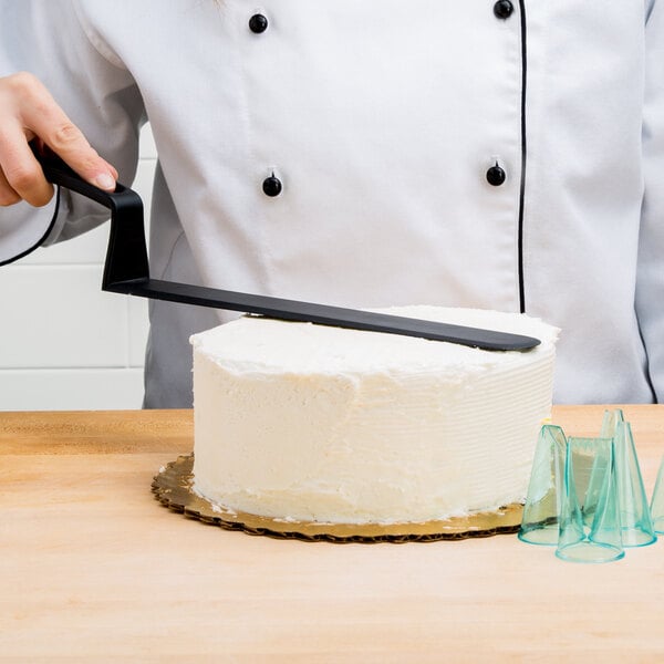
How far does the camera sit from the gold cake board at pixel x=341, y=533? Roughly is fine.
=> Approximately 0.97 metres.
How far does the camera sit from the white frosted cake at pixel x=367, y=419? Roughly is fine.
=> Approximately 0.98 metres.
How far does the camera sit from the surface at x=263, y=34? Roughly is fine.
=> Approximately 1.27 metres.
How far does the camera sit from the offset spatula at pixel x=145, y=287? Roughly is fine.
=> Approximately 1.08 metres.
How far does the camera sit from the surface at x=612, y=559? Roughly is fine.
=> Approximately 0.94 metres.
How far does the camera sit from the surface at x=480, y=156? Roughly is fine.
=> Approximately 1.27 metres.
